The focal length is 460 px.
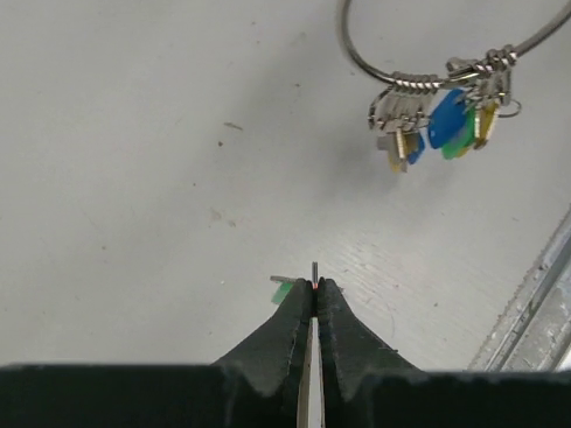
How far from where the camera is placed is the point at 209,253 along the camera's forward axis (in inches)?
12.73

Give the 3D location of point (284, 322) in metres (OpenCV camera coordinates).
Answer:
(0.000, 0.024, 0.102)

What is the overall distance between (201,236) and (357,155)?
125mm

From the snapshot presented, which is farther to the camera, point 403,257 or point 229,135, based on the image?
point 229,135

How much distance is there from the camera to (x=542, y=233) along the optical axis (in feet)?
1.005

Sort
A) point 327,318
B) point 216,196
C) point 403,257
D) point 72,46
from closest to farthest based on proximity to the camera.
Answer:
point 327,318, point 403,257, point 216,196, point 72,46

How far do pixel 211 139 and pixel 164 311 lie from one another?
12.8 centimetres

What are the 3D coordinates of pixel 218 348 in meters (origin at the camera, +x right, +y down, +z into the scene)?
(-0.044, 0.090, 0.308)

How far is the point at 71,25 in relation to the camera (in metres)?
0.374

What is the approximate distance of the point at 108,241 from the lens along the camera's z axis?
1.087 ft

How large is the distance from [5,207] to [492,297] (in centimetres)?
35.1

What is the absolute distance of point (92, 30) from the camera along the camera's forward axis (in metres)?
0.371

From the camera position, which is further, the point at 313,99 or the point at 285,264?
the point at 313,99

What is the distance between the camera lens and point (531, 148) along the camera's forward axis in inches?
12.62

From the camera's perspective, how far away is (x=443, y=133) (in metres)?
0.240

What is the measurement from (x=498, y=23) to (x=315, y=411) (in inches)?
13.85

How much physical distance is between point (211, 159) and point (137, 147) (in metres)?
0.056

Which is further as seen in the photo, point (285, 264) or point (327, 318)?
point (285, 264)

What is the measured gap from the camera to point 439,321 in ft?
0.983

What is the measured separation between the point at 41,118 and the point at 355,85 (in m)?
0.237

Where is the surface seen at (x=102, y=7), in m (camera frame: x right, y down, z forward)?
(-0.144, -0.162, 0.375)

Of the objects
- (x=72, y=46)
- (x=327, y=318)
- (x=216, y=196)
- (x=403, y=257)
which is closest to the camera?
(x=327, y=318)

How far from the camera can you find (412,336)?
0.299 meters
